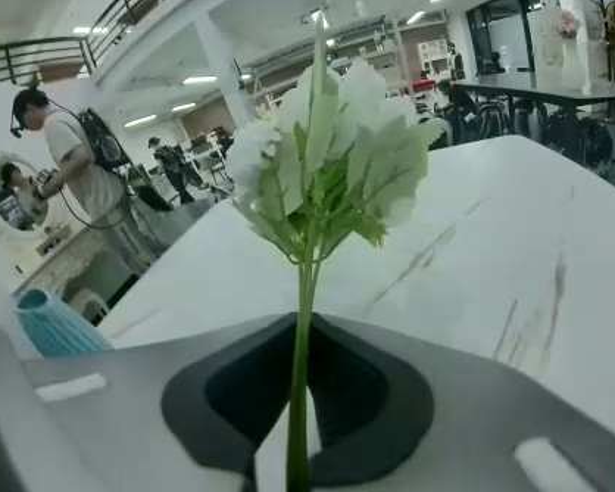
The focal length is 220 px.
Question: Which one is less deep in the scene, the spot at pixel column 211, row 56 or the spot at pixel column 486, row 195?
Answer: Looks like the spot at pixel column 486, row 195.

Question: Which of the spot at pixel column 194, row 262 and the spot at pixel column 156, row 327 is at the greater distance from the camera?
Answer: The farther one is the spot at pixel column 194, row 262.

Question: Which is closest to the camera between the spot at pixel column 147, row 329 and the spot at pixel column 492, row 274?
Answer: The spot at pixel column 492, row 274, I think.

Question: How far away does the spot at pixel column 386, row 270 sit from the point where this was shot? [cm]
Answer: Roughly 20.1 cm.

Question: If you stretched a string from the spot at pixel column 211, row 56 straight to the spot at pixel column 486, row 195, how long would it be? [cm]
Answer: Roughly 301.6 cm in a straight line.

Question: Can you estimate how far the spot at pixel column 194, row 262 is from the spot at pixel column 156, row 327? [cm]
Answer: I'd say 12.0 cm.

